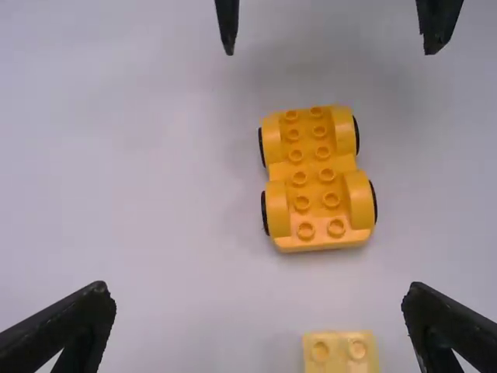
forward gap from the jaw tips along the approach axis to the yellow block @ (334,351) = 0.7 inches
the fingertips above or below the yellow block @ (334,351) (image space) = above
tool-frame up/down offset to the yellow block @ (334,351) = 1.9 inches down
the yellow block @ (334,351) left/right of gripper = right
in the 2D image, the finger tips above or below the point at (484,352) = above
